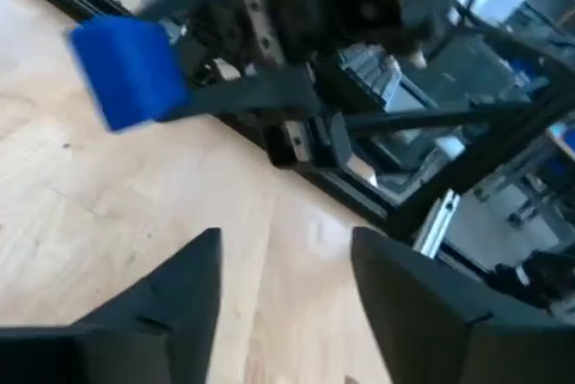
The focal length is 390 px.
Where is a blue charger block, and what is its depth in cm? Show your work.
Pixel: (124, 54)
Opposite edges: (109, 17), (153, 118)
Size in the image = sqrt((153 - 109)^2 + (118 - 17)^2) = 110 px
Actual size: about 3.2 cm
Distance from the camera = focal length * actual size / size in the image = 390 * 3.2 / 110 = 11.3 cm
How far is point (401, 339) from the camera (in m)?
0.079
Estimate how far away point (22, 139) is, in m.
0.294
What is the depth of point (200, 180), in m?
0.385
